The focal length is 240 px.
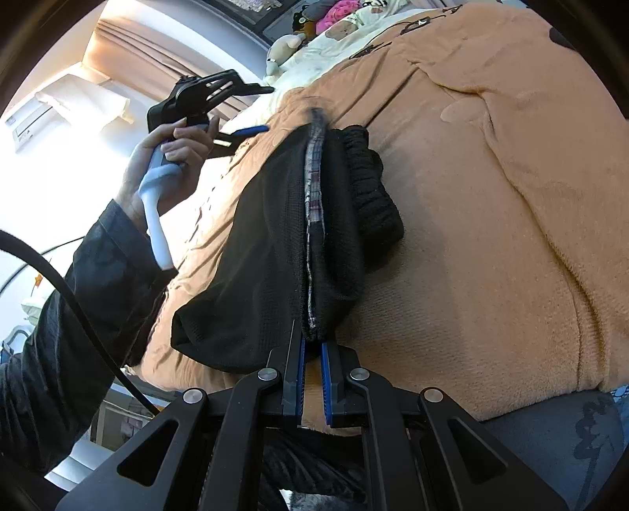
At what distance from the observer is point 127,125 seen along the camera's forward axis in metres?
1.247

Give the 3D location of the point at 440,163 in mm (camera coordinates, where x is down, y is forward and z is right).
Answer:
(-85, 172, 103)

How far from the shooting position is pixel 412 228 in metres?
0.166

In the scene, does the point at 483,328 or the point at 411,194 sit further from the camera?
the point at 411,194

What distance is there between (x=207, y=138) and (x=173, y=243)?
0.756m

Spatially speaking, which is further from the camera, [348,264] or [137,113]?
[137,113]

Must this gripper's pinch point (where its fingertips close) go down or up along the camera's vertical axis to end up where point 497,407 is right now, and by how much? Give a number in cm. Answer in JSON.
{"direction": "down", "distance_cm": 2.5}

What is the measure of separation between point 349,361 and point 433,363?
0.174 feet

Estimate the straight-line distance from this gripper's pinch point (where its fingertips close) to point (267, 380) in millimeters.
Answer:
55

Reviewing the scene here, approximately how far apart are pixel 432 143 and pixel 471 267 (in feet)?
0.444

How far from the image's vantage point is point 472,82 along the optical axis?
175 millimetres

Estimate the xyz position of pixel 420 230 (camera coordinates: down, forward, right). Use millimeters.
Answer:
(-26, 159, 73)

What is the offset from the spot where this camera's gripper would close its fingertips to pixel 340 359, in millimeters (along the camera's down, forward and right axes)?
(-2, -37, 9)

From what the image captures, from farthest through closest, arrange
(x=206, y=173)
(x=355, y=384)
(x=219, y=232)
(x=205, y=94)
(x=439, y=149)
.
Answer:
(x=206, y=173) > (x=219, y=232) > (x=205, y=94) > (x=439, y=149) > (x=355, y=384)

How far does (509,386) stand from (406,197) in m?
0.154

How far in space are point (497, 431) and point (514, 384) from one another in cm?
2.2

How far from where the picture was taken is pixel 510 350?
0.085m

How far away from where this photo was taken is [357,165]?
181mm

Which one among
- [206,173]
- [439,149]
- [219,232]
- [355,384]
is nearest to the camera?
[355,384]

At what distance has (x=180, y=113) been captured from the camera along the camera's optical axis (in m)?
0.268

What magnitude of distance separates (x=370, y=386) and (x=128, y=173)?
1.067 ft

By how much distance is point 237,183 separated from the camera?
717 millimetres

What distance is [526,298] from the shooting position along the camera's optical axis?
0.294 ft

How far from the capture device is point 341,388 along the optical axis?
0.076m

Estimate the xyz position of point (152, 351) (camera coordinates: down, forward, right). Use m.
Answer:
(0.230, 0.567, -0.445)

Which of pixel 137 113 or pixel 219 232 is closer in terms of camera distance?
pixel 219 232

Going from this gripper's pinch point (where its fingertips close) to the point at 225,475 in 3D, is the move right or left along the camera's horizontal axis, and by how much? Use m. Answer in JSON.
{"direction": "left", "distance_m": 0.020}
